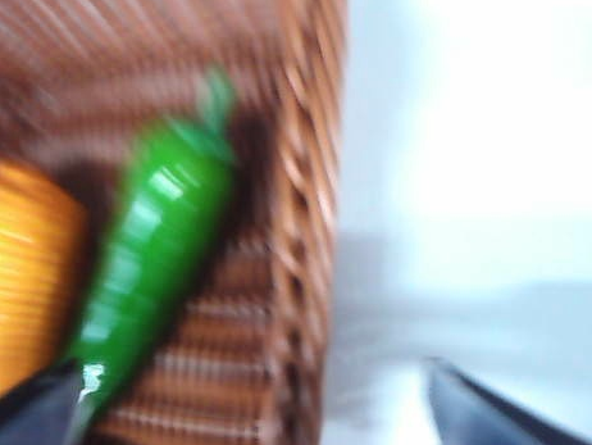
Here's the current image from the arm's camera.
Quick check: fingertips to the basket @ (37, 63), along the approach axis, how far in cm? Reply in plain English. Depth-wise, along the approach, the basket lies in front of the fingers by 15.6 cm.
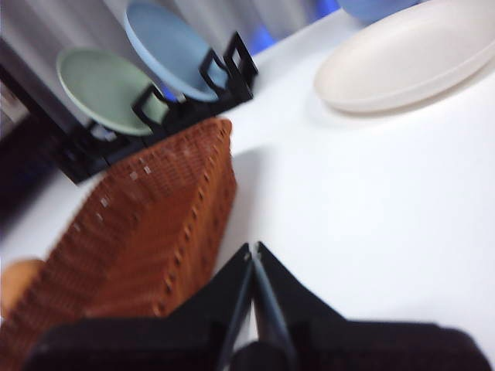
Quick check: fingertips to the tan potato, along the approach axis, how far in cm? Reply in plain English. Depth-wise, along the approach, the tan potato lies in front of the fingers by 18.4 cm.
